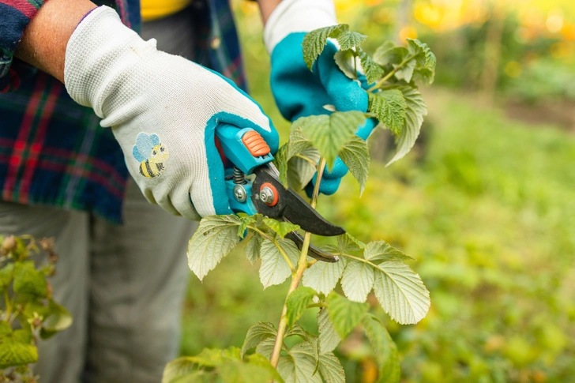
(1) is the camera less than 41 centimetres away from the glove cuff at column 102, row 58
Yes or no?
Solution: No
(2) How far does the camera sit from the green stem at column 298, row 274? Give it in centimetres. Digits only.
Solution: 56.6
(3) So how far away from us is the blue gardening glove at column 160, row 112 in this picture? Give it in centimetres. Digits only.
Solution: 61.4
